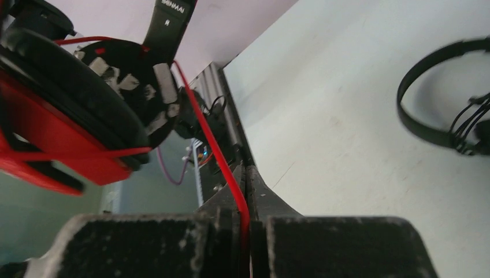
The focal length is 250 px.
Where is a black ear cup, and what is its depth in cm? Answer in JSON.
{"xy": [85, 98], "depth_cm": 10.7}
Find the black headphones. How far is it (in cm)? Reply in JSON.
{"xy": [451, 138], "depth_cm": 26.2}
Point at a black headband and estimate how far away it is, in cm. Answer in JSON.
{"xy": [436, 136], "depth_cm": 27.3}
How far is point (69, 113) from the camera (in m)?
0.104
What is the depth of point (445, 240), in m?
0.264
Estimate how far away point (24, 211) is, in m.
1.284
